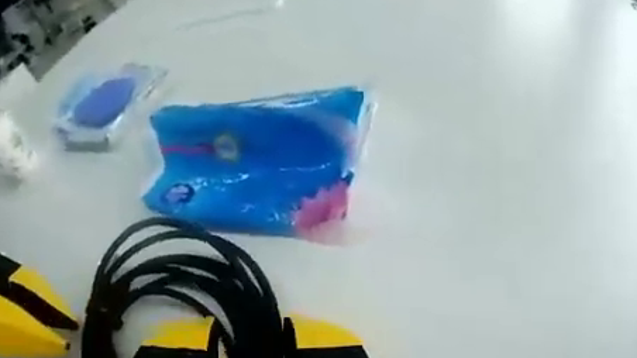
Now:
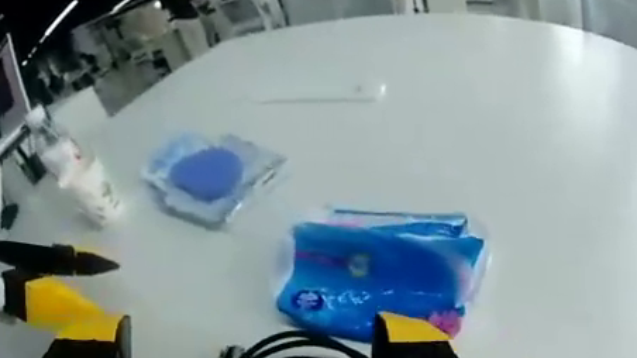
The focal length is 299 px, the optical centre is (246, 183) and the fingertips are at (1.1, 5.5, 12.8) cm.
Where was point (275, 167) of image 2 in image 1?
[160, 78]
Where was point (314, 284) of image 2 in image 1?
[185, 176]
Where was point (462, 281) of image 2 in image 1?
[347, 146]
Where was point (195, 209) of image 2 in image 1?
[88, 137]
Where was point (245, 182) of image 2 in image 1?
[133, 99]
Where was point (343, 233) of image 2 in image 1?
[205, 113]
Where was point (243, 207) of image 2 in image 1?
[126, 121]
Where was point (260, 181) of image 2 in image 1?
[143, 93]
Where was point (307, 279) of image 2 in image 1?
[178, 173]
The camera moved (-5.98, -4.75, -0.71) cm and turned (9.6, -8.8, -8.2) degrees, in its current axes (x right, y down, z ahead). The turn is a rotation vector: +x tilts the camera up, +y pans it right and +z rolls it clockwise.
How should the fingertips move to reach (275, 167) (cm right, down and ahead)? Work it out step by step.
Same point in image 1: (160, 78)
Lens distortion: too large to triangulate
Estimated depth ≈ 30.5 cm
Right of the camera = (x - centre x) · depth / focal length = (275 - 246) · 30.5 / 299 = 3.0 cm
Down from the camera = (y - centre y) · depth / focal length = (167 - 183) · 30.5 / 299 = -1.6 cm
Offset = (right, down, depth) - fingertips = (3.0, -1.6, 30.5) - (1.1, 5.5, 12.8) = (1.9, -7.1, 17.7) cm
Is that point where the fingertips would close? no
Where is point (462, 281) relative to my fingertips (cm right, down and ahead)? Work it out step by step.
Same point in image 1: (347, 146)
Lens distortion: too large to triangulate
Estimated depth ≈ 14.2 cm
Right of the camera ≈ 13.4 cm
Down from the camera ≈ 6.1 cm
Offset = (right, down, depth) - fingertips = (13.4, 6.1, 14.2) - (1.1, 5.5, 12.8) = (12.3, 0.6, 1.4) cm
Is that point where the fingertips would close? no
